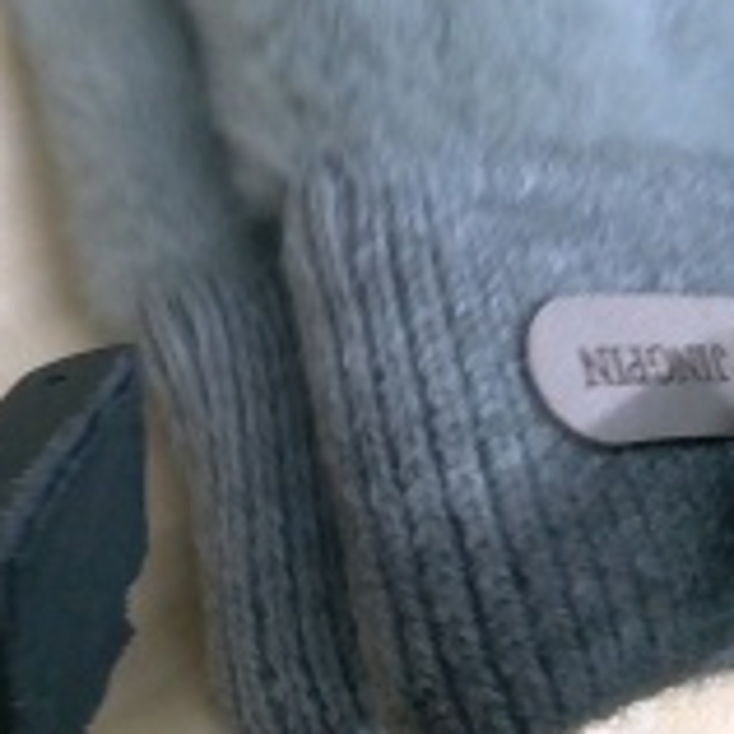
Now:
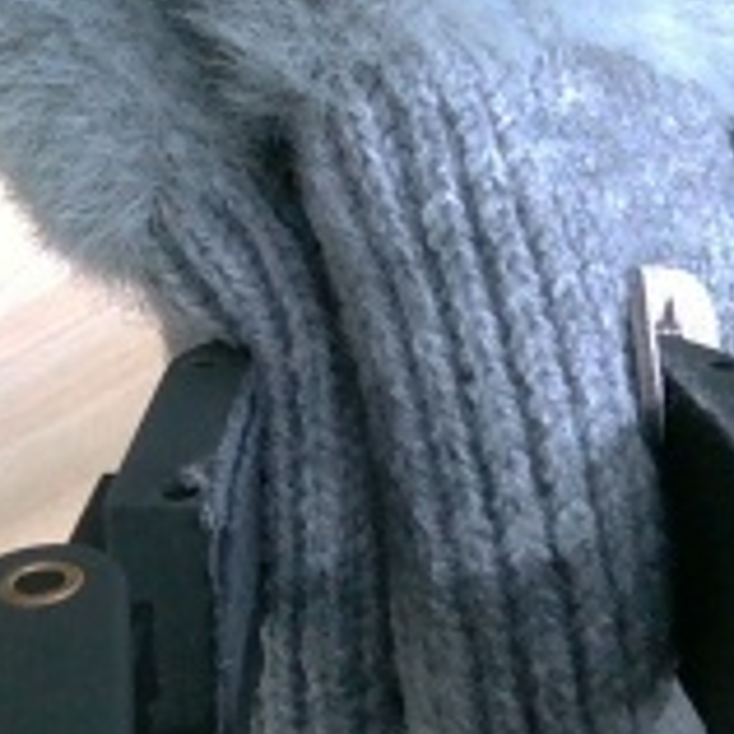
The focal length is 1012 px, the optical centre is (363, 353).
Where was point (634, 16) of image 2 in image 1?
moved
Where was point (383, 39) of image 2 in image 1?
moved
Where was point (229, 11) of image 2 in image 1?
moved
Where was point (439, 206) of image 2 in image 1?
moved
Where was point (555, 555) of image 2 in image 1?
moved
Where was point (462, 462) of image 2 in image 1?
moved
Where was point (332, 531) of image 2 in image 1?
moved
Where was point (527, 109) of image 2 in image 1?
moved
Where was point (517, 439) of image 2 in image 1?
moved
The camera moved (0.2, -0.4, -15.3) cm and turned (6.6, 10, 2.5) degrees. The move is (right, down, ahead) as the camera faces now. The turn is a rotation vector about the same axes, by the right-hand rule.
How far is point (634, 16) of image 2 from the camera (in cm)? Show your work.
Match in image 1: it moved, so can't triangulate
Estimated depth ≈ 11.1 cm
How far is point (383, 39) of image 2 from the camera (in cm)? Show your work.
Match in image 1: it moved, so can't triangulate
Estimated depth ≈ 9.6 cm
